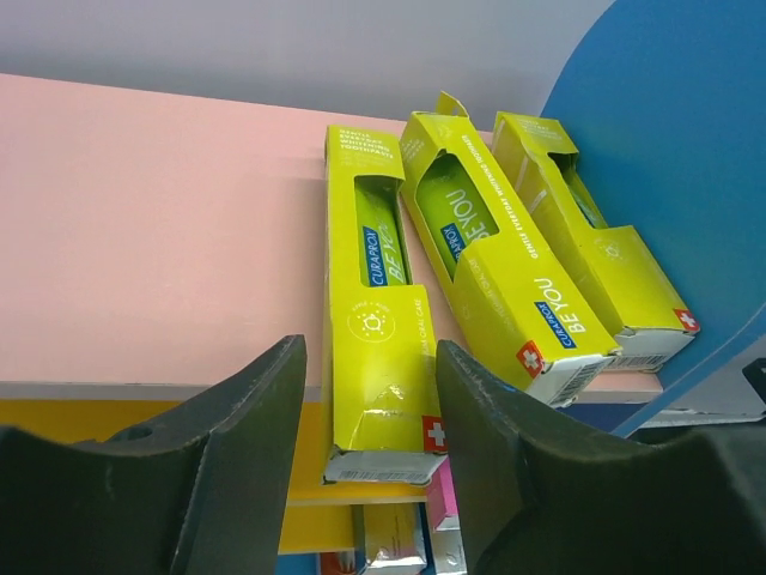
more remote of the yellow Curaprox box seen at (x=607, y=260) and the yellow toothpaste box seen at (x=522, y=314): yellow Curaprox box
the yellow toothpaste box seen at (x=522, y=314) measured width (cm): 5
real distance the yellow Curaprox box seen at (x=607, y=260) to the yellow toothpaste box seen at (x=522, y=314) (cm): 6
